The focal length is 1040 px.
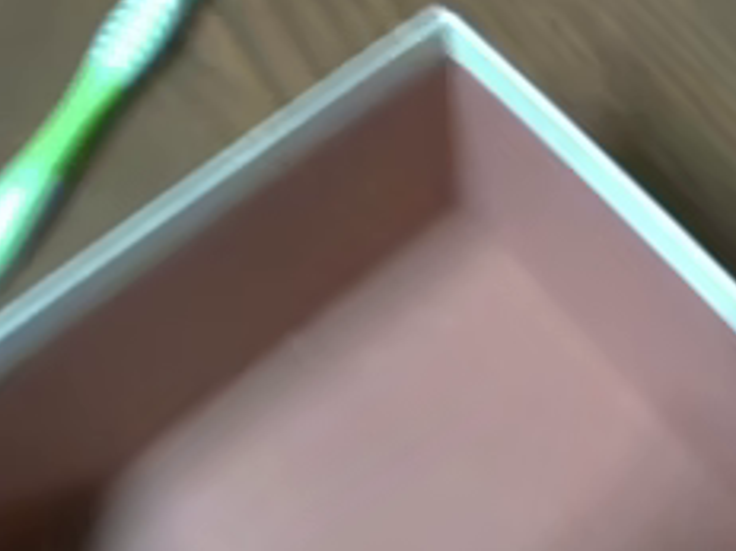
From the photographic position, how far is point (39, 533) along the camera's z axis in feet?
0.901

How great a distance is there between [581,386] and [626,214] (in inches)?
3.34

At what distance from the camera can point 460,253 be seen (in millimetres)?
295

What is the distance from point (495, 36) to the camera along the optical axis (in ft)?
1.065

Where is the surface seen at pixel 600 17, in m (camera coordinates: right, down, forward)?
(0.074, -0.081, 0.323)

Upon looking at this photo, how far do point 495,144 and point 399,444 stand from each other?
88 millimetres

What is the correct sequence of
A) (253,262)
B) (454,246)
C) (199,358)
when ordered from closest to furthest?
(253,262), (199,358), (454,246)

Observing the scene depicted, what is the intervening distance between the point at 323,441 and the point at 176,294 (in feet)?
0.231

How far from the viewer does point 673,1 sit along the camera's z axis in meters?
0.322

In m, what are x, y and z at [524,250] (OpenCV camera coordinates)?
(0.042, -0.007, 0.274)

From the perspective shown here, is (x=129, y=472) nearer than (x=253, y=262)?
No

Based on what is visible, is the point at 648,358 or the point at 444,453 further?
the point at 444,453

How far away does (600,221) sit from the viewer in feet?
0.702

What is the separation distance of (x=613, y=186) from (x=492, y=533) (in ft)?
0.348

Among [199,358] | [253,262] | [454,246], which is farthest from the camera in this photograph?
[454,246]

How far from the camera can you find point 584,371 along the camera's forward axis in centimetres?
27.7

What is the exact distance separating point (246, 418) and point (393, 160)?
3.31 inches

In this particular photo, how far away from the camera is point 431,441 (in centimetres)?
27.6

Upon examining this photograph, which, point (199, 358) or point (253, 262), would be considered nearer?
point (253, 262)

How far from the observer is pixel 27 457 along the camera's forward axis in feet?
0.790

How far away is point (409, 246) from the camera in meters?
0.297

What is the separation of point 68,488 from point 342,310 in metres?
0.085

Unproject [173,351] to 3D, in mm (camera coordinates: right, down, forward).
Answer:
(-45, 18, 250)
